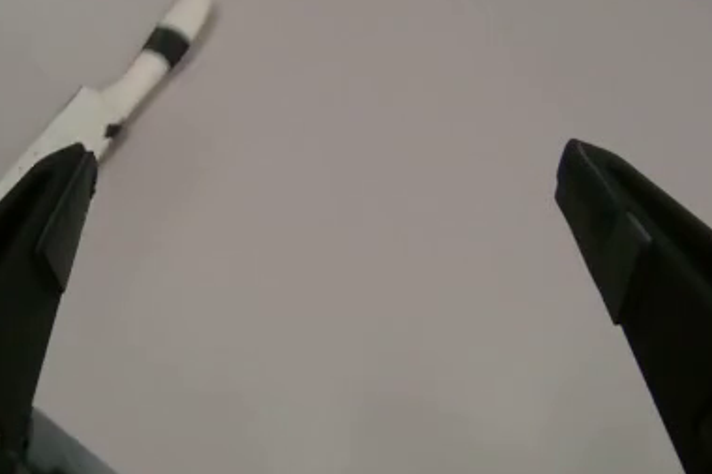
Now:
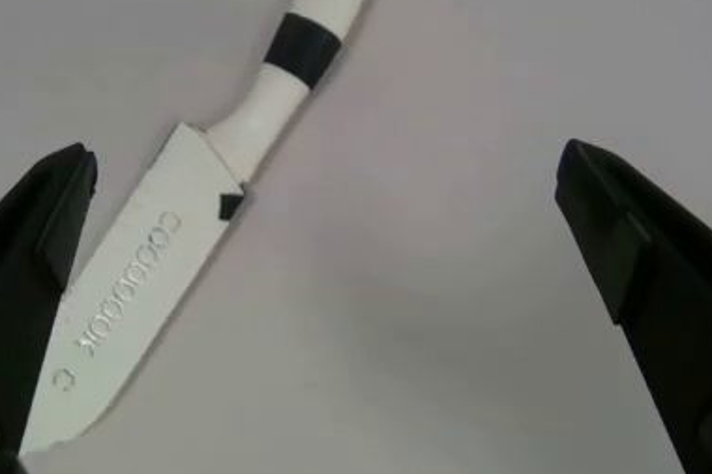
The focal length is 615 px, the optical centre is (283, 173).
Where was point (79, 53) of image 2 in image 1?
[27, 50]
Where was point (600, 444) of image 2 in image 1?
[357, 279]
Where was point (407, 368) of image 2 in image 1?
[224, 231]
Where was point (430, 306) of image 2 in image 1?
[240, 191]
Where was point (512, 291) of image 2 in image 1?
[294, 181]
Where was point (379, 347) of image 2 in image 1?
[206, 218]
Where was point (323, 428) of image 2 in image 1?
[166, 273]
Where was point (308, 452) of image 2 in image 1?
[155, 290]
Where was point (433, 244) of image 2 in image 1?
[242, 154]
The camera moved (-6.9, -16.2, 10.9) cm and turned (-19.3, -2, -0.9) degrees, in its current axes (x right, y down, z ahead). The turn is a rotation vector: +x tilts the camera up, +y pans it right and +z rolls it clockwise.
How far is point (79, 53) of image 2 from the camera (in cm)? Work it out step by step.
Match in image 1: (27, 50)
Lens distortion: small
Corrected for the turn = (27, 50) rotated by (19.3, 2, 0.9) degrees = (22, -192)
Disparity in y = -192 − 53 = -245 px
Pixels from centre = -192 − 173 = -365 px
Depth = (focal length × move down − pixels from centre × move ahead) ÷ disparity = (615 × (-16.2) − (-365) × 10.9) ÷ (-245) = (-9963 − (-3978.5)) ÷ (-245) = -5984.5 ÷ (-245) = 24.4 cm
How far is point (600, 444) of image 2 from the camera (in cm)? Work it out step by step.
Match in image 1: (357, 279)
Lens distortion: small
Corrected for the turn = (357, 279) rotated by (19.3, 2, 0.9) degrees = (379, 71)
Disparity in y = 71 − 444 = -373 px
Pixels from centre = 71 − 173 = -102 px
Depth = (focal length × move down − pixels from centre × move ahead) ÷ disparity = (615 × (-16.2) − (-102) × 10.9) ÷ (-373) = (-9963 − (-1111.8)) ÷ (-373) = -8851.2 ÷ (-373) = 23.7 cm
